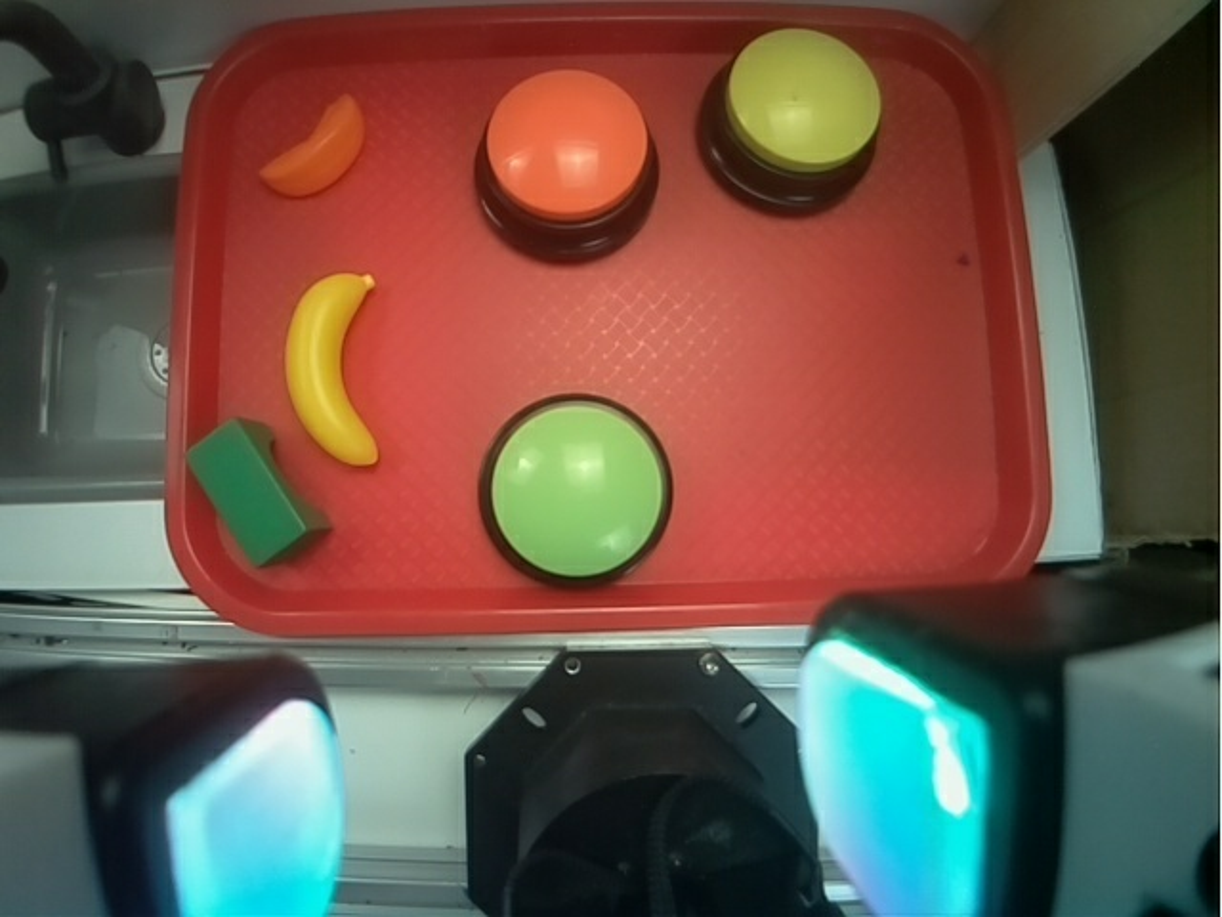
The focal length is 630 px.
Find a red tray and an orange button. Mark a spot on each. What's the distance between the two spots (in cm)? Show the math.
Red tray: at (829, 367), depth ≈ 31.0 cm
Orange button: at (566, 132), depth ≈ 27.8 cm
Difference across the image ≈ 16.4 cm
Depth difference = 31.0 − 27.8 = 3.2 cm
Distance = √(difference across the image² + depth difference²) = √(16.4² + 3.2²) = 16.7 cm
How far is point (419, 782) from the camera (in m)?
0.30
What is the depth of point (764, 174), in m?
0.30
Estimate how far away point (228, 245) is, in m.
0.31
